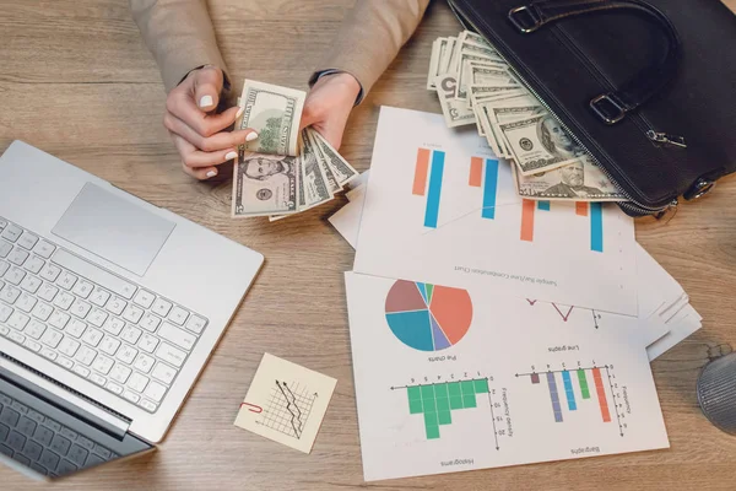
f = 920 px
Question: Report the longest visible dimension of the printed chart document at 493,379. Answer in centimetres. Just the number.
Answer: 29.4

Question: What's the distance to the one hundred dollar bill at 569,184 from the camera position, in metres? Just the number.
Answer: 0.945

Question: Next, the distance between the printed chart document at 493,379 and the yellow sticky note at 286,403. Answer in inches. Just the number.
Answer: 7.8

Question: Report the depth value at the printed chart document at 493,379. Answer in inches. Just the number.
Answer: 34.8

